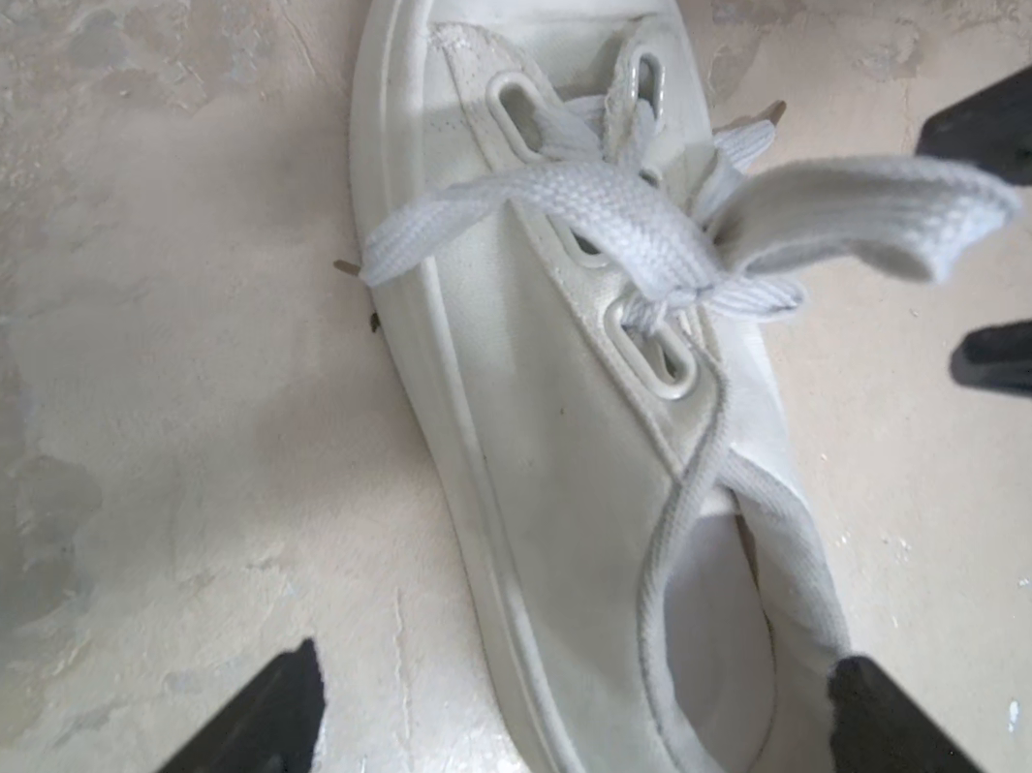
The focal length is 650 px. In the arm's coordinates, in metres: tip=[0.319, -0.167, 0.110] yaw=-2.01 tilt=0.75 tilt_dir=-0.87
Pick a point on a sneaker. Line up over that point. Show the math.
Sneaker: pixel (563, 431)
Where the gripper would land: (442, 585)
Gap right in the picture ≈ 0.012 m
Gap up in the picture ≈ 0.036 m
Picture right, in the arm's axes = (cos(yaw), sin(yaw)) = (cos(-2.01), sin(-2.01)) = (-0.425, -0.905)
Picture up, in the arm's axes = (-sin(yaw), cos(yaw)) = (0.905, -0.425)
Move = gap right × picture right + gap up × picture up = 0.012 × (-0.425, -0.905) + 0.036 × (0.905, -0.425) = (0.027, -0.026) m
New position = tip + move = (0.319, -0.167) + (0.027, -0.026) = (0.346, -0.193) m
Distance to move = √(0.027² + (-0.026)²) = 0.037 m
Lined up before the move (within 0.02 m)? 0.037 ≥ 0.02, so no
